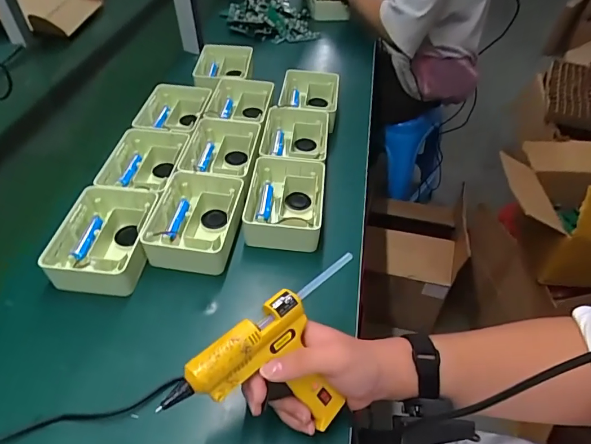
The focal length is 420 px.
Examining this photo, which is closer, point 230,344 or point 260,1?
point 230,344

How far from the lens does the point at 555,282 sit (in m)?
0.948

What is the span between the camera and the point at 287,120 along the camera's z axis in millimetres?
735

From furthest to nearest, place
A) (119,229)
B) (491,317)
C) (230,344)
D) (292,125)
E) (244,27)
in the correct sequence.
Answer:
1. (491,317)
2. (244,27)
3. (292,125)
4. (119,229)
5. (230,344)

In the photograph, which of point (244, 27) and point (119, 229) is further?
point (244, 27)

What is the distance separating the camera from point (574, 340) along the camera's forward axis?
0.420 metres

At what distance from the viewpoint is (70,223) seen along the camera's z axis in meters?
0.536

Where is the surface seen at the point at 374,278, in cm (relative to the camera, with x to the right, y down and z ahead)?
(21.9, 15.6, 115.6)

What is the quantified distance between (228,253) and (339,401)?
224 millimetres

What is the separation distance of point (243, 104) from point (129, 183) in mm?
294

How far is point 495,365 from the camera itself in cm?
41.9

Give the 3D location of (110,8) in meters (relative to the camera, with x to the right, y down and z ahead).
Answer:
(-0.573, -0.659, 1.271)

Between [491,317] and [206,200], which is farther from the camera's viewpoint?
[491,317]

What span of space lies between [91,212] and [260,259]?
24.6 cm

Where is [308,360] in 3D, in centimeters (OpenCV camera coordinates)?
(1.1, 11.8, 35.6)

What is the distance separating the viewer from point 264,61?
1048 mm

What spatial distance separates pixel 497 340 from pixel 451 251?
74.4cm

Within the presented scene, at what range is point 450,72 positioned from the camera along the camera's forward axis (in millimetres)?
1163

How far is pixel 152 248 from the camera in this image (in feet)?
1.682

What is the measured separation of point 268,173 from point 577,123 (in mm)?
1419

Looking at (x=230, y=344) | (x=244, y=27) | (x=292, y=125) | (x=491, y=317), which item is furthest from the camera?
(x=491, y=317)

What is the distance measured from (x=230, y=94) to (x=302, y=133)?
0.590 ft

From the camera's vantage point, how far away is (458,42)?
109.9cm
